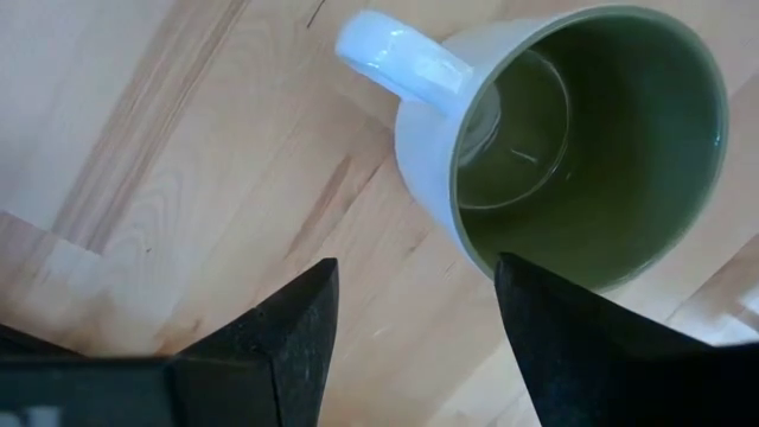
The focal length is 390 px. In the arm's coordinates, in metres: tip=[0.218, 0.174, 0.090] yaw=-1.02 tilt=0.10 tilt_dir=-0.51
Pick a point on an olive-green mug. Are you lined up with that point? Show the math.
Olive-green mug: pixel (569, 141)
Going straight down, the gripper lands at: (379, 189)
Gap right in the image ≈ 0.098 m
Gap up in the image ≈ 0.026 m
Image right, in the arm's axes = (cos(yaw), sin(yaw)) = (cos(-1.02), sin(-1.02)) = (0.523, -0.852)
Image up, in the arm's axes = (-sin(yaw), cos(yaw)) = (0.852, 0.523)
Move = gap right × image right + gap up × image up = 0.098 × (0.523, -0.852) + 0.026 × (0.852, 0.523) = (0.073, -0.070) m
Target = tip + move = (0.218, 0.174) + (0.073, -0.070) = (0.291, 0.104) m
Length of the move = √(0.073² + (-0.070)²) = 0.101 m
Lined up (within 0.02 m)? 0.101 ≥ 0.02, so no
